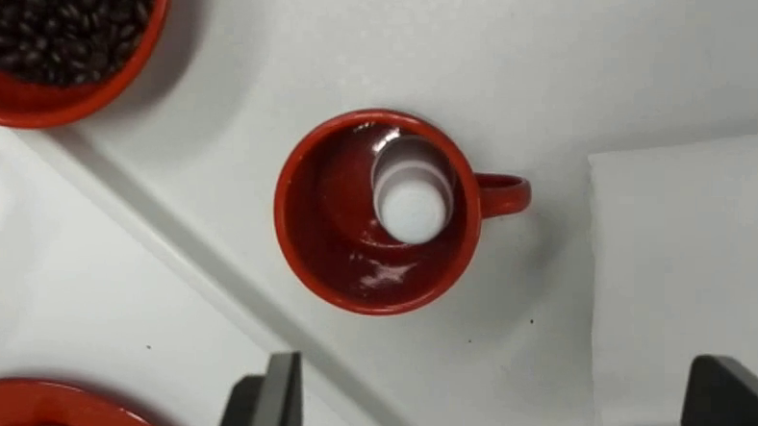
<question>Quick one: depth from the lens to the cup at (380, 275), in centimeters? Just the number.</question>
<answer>36.2</answer>
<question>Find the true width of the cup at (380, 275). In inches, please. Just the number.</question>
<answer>3.5</answer>
